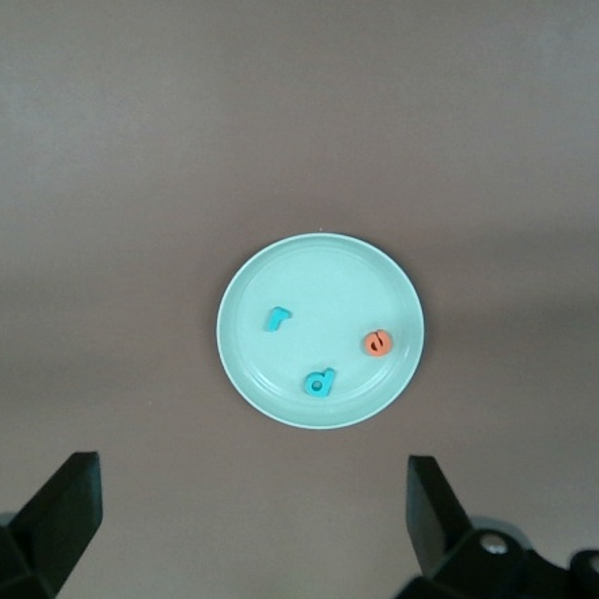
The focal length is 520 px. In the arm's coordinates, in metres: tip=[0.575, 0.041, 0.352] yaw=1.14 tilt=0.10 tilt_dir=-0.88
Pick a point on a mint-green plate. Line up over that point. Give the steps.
Mint-green plate: at (341, 289)
Where the gripper would land: (293, 265)
Gap right in the image ≈ 0.047 m
Gap up in the image ≈ -0.025 m
Image right, in the arm's axes = (cos(yaw), sin(yaw)) = (cos(1.14), sin(1.14)) = (0.418, 0.909)
Image up, in the arm's axes = (-sin(yaw), cos(yaw)) = (-0.909, 0.418)
Move = gap right · image right + gap up · image up = 0.047 · (0.418, 0.909) + (-0.025) · (-0.909, 0.418) = (0.042, 0.032) m
Goal = tip + move = (0.575, 0.041) + (0.042, 0.032) = (0.617, 0.073) m
Length of the move = √(0.042² + 0.032²) = 0.053 m
Lined up to begin with (within 0.02 m)? 0.053 ≥ 0.02, so no
